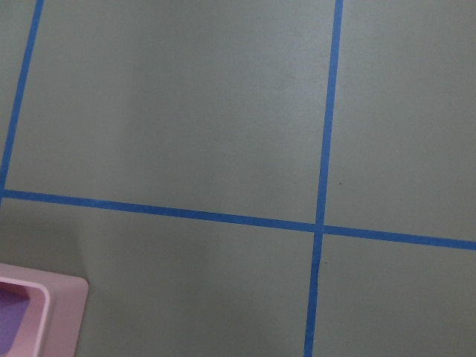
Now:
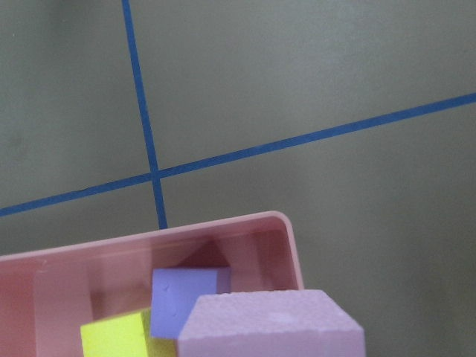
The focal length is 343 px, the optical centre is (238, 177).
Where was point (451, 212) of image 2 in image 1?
[226, 314]
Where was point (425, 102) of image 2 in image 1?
[244, 214]
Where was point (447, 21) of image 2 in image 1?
[290, 152]
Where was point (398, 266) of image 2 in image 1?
[168, 344]
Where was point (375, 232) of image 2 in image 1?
[162, 309]
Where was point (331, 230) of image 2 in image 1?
[128, 295]
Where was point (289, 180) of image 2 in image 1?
[111, 240]
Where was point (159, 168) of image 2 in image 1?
[5, 187]
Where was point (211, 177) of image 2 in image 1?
[47, 213]
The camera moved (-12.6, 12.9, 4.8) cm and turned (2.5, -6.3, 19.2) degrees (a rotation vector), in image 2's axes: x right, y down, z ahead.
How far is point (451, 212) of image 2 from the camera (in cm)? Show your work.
Same point in image 1: (226, 314)
Lens distortion: small
With the camera's turn undone = (226, 314) rotated by (-2.5, 6.3, -19.2) degrees = (313, 323)
Shift in x = 313 - 451 = -138 px
Pixels from centre = 313 - 238 = 75 px
Depth = (focal length × move right - pixels from centre × move ahead) / shift = (343 × (-12.6) - 75 × 4.8) / (-138) = (-4321.8 - 360) / (-138) = -4681.8 / (-138) = 33.9 cm
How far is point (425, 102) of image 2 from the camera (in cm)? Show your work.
Same point in image 1: (244, 214)
Lens distortion: small
With the camera's turn undone = (244, 214) rotated by (-2.5, 6.3, -19.2) degrees = (296, 219)
Shift in x = 296 - 425 = -129 px
Pixels from centre = 296 - 238 = 58 px
Depth = (focal length × move right - pixels from centre × move ahead) / shift = (343 × (-12.6) - 58 × 4.8) / (-129) = (-4321.8 - 278.4) / (-129) = -4600.2 / (-129) = 35.7 cm
